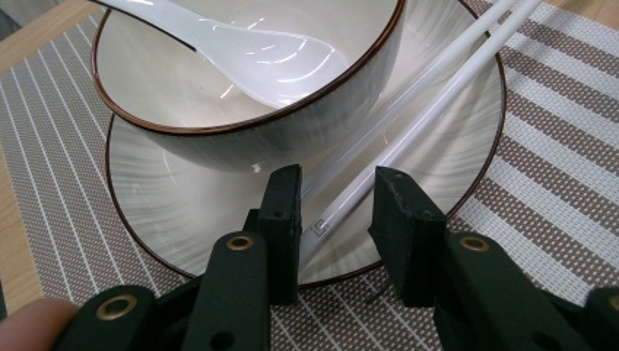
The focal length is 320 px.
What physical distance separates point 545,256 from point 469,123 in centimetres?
5.8

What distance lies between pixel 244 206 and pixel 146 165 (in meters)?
0.054

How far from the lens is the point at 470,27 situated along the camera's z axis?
0.406 feet

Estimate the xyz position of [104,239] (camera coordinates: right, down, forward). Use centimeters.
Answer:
(-10.9, 3.4, 16.8)

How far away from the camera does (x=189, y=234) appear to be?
0.456 ft

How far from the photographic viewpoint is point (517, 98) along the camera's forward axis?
0.152 meters

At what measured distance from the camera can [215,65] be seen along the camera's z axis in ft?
0.436

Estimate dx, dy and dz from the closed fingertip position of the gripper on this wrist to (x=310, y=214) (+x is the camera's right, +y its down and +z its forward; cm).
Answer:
(-0.9, 0.8, 1.2)

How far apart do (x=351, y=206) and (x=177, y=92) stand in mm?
99

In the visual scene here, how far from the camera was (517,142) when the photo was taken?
0.466 feet

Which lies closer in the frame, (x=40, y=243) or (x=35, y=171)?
(x=40, y=243)

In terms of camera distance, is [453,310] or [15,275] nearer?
[453,310]

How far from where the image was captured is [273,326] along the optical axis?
0.130 m

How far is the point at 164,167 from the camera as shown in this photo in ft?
0.533

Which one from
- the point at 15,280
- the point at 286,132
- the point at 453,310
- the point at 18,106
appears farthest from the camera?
the point at 18,106

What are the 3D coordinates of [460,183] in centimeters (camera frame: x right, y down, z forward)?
(5.4, 0.3, 11.2)

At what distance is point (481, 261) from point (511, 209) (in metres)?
0.084

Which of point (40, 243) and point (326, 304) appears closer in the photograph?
point (326, 304)

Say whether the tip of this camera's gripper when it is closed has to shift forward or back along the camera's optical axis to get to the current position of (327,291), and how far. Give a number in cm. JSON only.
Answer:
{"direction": "forward", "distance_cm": 1.8}

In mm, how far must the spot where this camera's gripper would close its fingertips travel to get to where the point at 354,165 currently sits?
25

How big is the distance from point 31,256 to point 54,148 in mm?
73

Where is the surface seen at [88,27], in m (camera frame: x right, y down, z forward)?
(-0.187, -0.126, 0.266)

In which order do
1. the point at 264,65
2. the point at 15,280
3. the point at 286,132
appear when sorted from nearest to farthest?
the point at 286,132 → the point at 264,65 → the point at 15,280

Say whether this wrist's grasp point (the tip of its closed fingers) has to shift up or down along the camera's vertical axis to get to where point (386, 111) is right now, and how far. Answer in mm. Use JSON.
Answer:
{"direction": "up", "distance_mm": 31}

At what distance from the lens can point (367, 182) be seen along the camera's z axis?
0.329 feet

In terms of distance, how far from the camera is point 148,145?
0.541ft

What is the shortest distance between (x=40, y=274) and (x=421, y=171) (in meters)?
0.201
